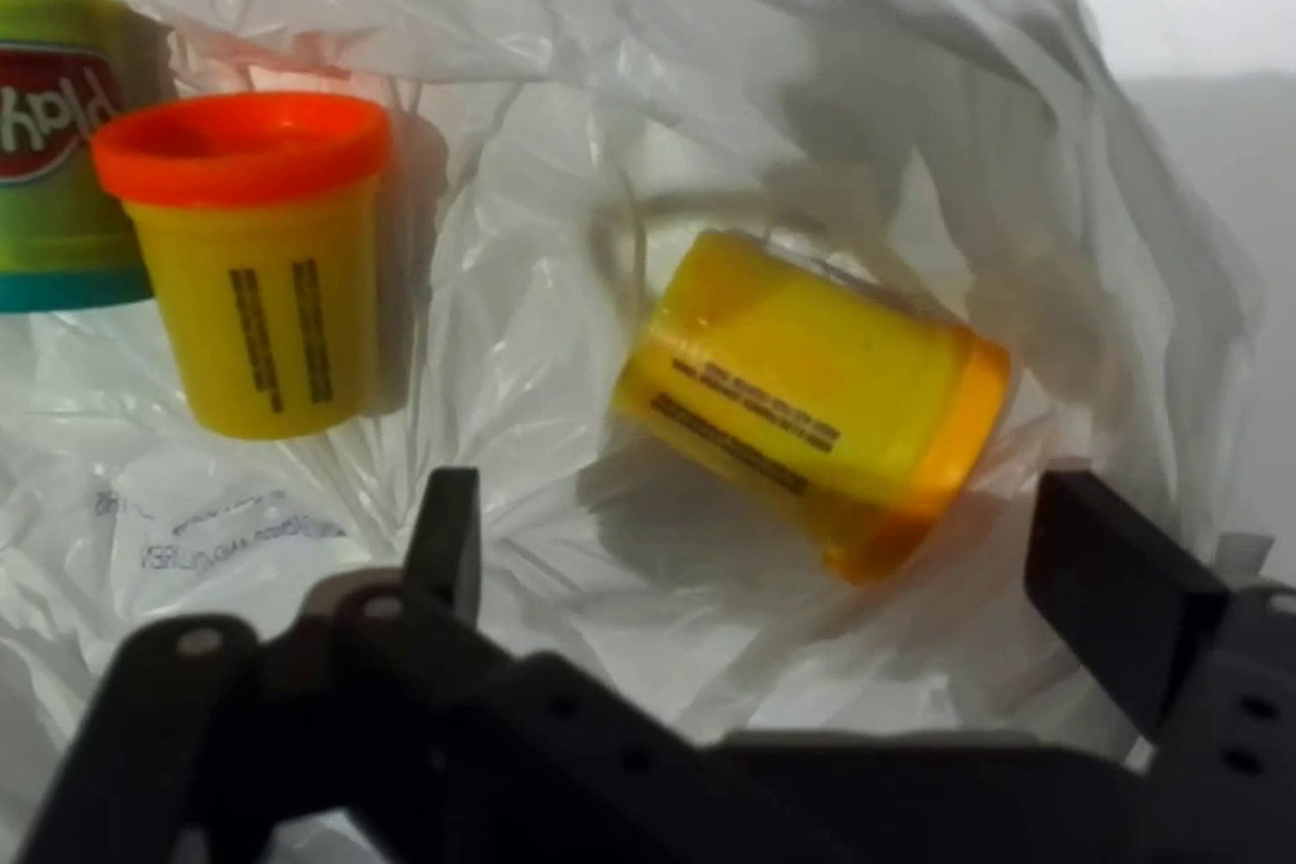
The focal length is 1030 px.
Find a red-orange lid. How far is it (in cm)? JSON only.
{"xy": [245, 178], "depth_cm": 16.8}
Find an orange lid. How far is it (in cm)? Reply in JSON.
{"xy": [960, 445], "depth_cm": 16.8}
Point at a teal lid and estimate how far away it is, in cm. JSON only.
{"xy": [13, 290], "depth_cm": 18.1}
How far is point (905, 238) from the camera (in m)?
0.189
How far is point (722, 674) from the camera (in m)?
0.226
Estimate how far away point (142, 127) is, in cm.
18.5
